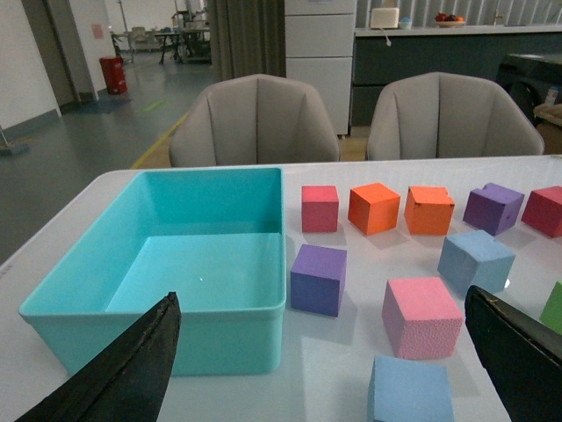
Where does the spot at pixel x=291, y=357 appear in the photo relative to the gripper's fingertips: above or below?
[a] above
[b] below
b
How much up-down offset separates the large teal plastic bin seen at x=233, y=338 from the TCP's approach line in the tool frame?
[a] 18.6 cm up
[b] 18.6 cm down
b
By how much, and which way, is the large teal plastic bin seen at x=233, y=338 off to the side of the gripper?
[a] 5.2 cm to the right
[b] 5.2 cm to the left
b
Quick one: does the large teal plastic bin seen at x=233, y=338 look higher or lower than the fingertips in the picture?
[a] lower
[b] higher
a
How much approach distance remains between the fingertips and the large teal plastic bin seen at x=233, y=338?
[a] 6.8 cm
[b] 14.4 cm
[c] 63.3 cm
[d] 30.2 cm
b
